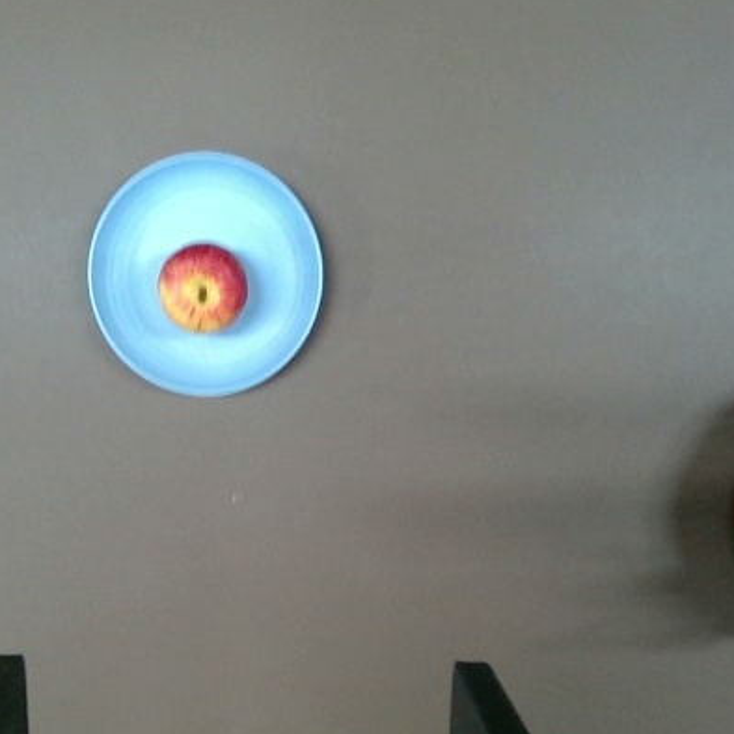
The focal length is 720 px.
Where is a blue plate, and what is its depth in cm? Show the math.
Position in the image: (194, 198)
Endpoints: (205, 153), (205, 395)
Size in pixels = 395 − 153 = 242 px
Physical size ≈ 20.0 cm
Distance = focal length × physical size ÷ size in pixels = 720 × 20.0 ÷ 242 = 59.5 cm
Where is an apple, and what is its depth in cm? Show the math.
Position in the image: (202, 278)
Endpoints: (159, 287), (246, 287)
Size in pixels = 246 − 159 = 87 px
Physical size ≈ 6.9 cm
Distance = focal length × physical size ÷ size in pixels = 720 × 6.9 ÷ 87 = 57.1 cm
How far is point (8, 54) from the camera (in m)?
0.61
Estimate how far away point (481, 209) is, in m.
0.60
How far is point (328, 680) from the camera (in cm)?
67.9
